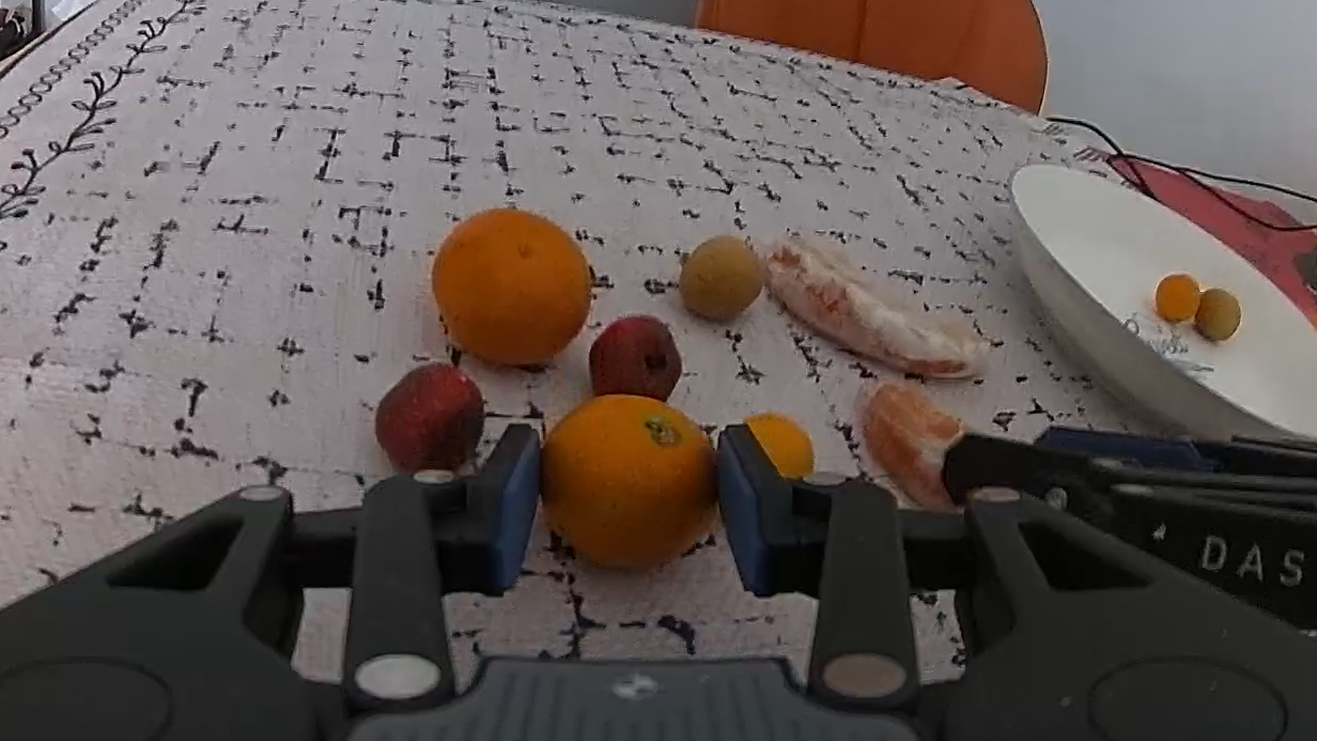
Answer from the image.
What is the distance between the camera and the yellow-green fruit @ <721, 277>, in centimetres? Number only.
24.5

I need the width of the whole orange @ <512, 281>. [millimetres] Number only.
41

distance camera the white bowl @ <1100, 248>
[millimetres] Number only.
359

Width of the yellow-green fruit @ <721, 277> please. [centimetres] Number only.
2.7

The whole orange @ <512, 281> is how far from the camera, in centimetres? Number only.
19.6

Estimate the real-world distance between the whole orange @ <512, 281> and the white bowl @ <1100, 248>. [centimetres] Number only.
31.5

